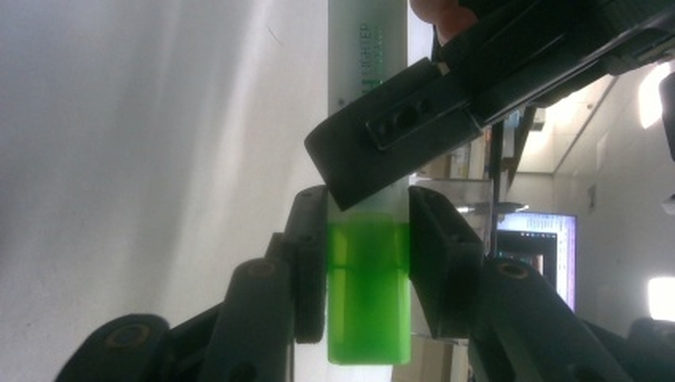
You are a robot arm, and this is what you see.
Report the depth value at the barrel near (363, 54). Its depth is about 0.3 ft.
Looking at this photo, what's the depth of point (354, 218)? 0.3 ft, roughly.
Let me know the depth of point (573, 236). Its depth is about 11.8 ft.
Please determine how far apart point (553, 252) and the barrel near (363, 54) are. Around 6.1 ft, point to point.
